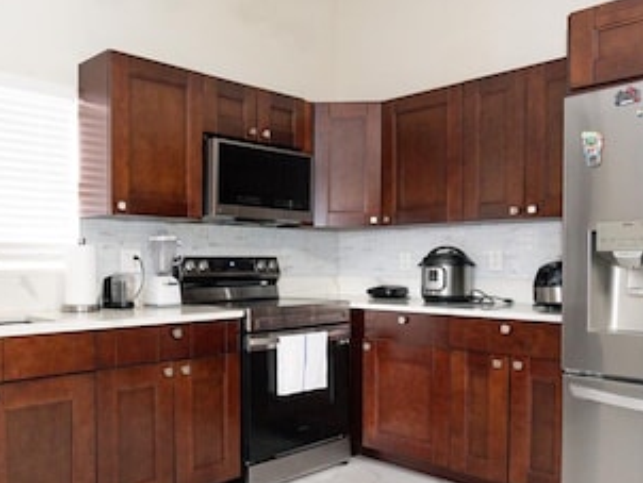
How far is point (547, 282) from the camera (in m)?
3.049
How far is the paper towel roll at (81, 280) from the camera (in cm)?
305.1
